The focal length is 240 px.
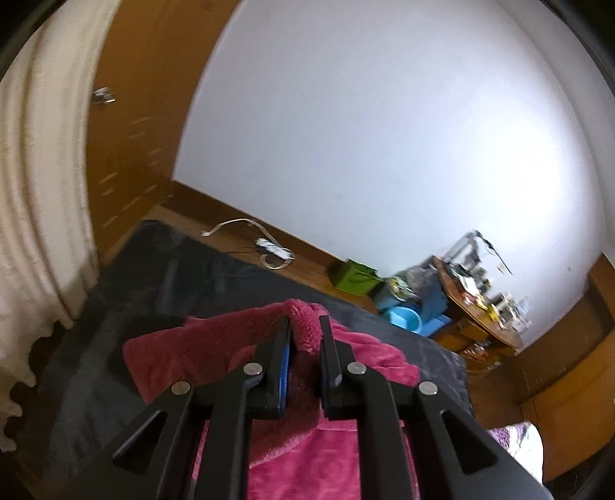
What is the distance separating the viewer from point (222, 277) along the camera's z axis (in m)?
0.55

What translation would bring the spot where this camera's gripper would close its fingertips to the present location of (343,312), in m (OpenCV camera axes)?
(0.109, 0.111, 0.512)

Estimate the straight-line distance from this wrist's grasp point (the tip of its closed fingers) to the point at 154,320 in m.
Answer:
0.43

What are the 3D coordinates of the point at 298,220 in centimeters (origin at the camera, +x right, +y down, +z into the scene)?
(-3.9, -29.5, 175.1)

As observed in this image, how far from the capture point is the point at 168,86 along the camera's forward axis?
2.973ft

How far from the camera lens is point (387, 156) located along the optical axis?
1352mm

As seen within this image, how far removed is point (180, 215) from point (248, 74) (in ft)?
3.74

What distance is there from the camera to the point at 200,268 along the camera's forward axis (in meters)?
0.55

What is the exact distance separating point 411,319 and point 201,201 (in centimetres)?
191.5

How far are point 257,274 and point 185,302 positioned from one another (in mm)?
202

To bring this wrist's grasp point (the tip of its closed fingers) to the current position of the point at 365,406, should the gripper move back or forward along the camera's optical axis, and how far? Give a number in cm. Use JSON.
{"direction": "back", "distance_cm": 7.1}

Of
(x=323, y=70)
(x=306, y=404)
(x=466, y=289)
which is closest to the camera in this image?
(x=306, y=404)

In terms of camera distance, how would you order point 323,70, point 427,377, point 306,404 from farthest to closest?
point 323,70 → point 427,377 → point 306,404

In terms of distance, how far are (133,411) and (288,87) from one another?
160.8 cm

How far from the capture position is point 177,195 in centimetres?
171.6

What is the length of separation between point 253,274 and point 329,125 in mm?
1148

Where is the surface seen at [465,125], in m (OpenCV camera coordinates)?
(1.062, -0.881, 1.097)

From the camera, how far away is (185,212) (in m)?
1.68

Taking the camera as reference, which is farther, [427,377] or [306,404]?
[427,377]

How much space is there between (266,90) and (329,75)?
395mm

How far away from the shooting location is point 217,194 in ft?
5.60

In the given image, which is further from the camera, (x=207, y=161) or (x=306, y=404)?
(x=207, y=161)

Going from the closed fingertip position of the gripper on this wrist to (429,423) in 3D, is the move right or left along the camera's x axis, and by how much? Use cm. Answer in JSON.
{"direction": "right", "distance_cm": 3.7}

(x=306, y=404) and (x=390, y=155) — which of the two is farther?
(x=390, y=155)

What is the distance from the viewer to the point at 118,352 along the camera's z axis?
0.32m

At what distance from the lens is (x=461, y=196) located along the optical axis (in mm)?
1401

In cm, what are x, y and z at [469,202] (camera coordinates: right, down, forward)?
(122.6, -42.9, 141.1)
